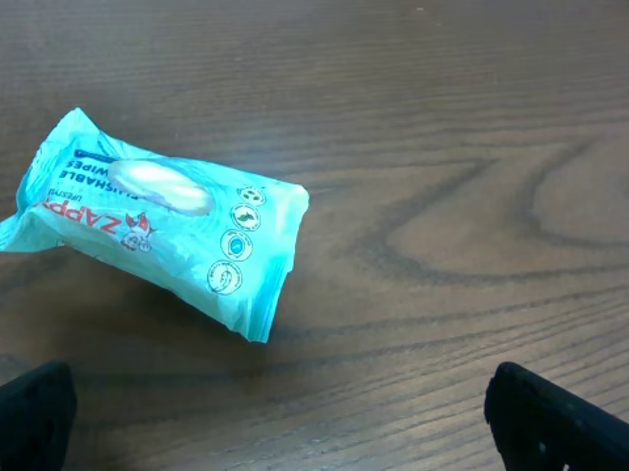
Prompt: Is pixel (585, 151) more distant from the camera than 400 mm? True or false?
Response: false

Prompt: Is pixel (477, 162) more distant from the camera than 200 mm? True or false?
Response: true

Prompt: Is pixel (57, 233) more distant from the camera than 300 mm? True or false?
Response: false

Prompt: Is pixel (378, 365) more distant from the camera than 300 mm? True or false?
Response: false

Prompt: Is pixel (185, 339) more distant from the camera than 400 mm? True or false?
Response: false

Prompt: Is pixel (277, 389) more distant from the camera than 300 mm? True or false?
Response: false

